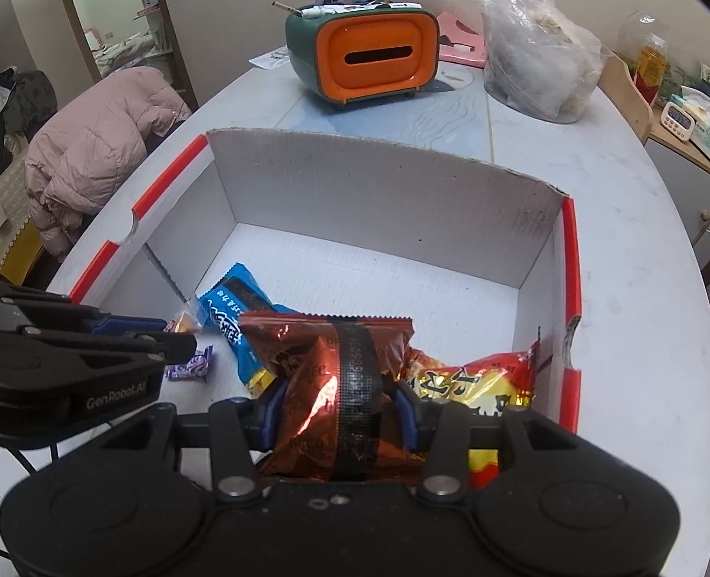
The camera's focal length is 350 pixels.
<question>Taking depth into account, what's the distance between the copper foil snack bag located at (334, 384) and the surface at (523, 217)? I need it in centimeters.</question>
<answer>About 18.2 centimeters apart.</answer>
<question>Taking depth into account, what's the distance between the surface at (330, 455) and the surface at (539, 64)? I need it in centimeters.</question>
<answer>About 54.9 centimeters apart.</answer>
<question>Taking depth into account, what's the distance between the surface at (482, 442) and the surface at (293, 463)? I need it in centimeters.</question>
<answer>About 5.9 centimeters apart.</answer>
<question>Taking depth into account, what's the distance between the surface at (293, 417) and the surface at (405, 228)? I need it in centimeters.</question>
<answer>About 19.4 centimeters apart.</answer>
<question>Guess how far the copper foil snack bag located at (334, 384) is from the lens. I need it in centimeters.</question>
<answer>The copper foil snack bag located at (334, 384) sits about 10.7 centimeters away.</answer>
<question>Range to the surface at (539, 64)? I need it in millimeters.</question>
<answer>I'd say 378 millimeters.</answer>
